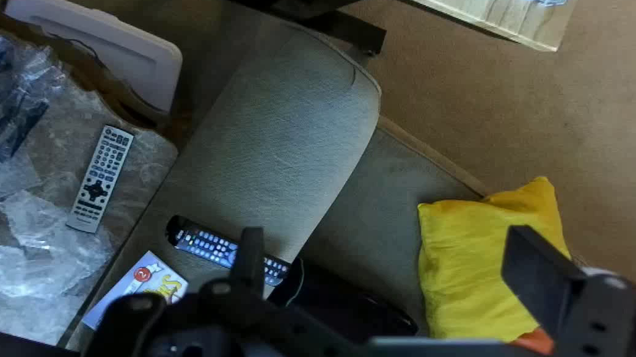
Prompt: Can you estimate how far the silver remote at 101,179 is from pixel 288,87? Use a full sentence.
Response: The real-world distance between pixel 288,87 and the silver remote at 101,179 is approximately 36.5 cm.

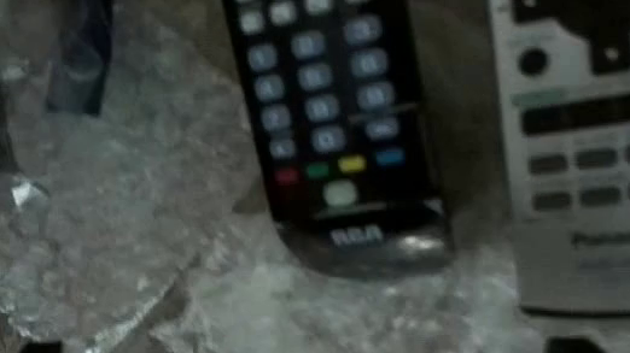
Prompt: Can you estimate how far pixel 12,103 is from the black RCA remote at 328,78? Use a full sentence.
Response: The real-world distance between the black RCA remote at 328,78 and pixel 12,103 is approximately 10.0 cm.

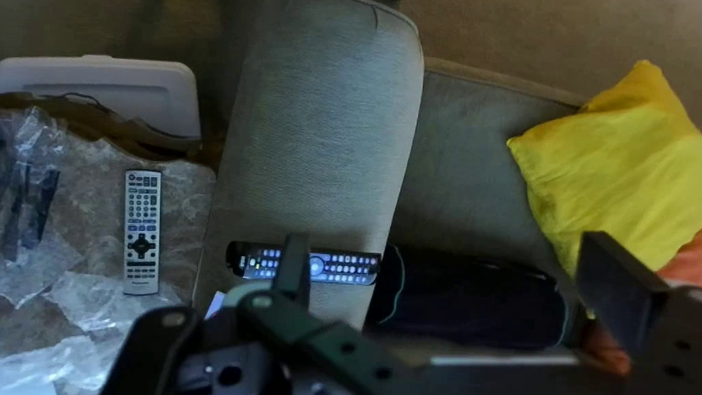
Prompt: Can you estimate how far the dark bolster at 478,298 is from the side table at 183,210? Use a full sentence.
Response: The real-world distance between the side table at 183,210 and the dark bolster at 478,298 is approximately 54.5 cm.

